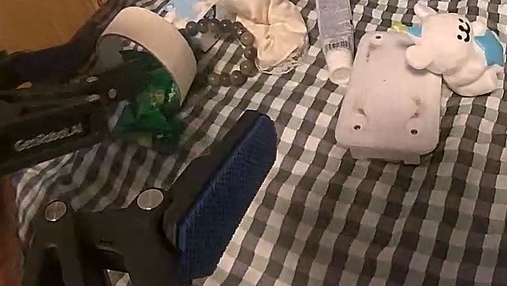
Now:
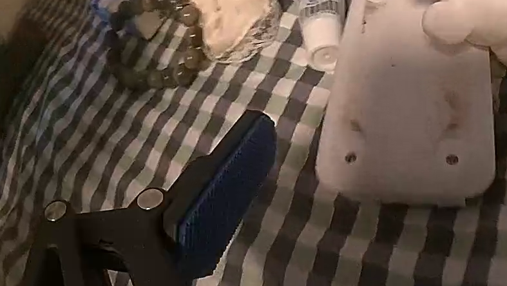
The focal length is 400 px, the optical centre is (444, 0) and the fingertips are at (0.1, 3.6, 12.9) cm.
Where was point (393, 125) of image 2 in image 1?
[382, 112]
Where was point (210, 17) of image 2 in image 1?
[262, 41]
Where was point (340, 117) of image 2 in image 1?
[351, 106]
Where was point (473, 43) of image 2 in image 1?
[431, 71]
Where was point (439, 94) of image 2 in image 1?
[410, 97]
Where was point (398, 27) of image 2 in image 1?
[389, 59]
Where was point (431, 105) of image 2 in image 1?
[405, 102]
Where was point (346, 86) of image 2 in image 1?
[356, 89]
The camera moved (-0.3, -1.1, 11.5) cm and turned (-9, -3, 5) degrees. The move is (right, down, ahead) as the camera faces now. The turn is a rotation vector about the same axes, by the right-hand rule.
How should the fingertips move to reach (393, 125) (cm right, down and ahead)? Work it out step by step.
Match in image 1: (382, 112)
Lens distortion: small
With the camera's turn undone = (382, 112) rotated by (9, 3, -5) degrees = (412, 50)
Parallax in y = 50 - 125 = -75 px
Pixels from centre = 50 - 0 = 50 px
Depth = (focal length * move down - pixels from centre * move ahead) / parallax = (400 * (-1.1) - 50 * 11.5) / (-75) = (-440 - 575) / (-75) = -1015 / (-75) = 13.5 cm
Right of the camera: about -1.8 cm
Down from the camera: about 4.4 cm
From the fingertips = (right, down, depth) - fingertips = (-1.8, 4.4, 13.5) - (0.1, 3.6, 12.9) = (-1.9, 0.8, 0.6) cm
Between the fingers? yes
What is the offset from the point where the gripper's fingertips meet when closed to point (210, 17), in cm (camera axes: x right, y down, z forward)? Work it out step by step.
Match in image 1: (262, 41)
Lens distortion: too large to triangulate
Depth: about 18.5 cm
Right of the camera: about -12.3 cm
Down from the camera: about 0.9 cm
From the fingertips = (right, down, depth) - fingertips = (-12.3, 0.9, 18.5) - (0.1, 3.6, 12.9) = (-12.4, -2.7, 5.6) cm
Between the fingers? no
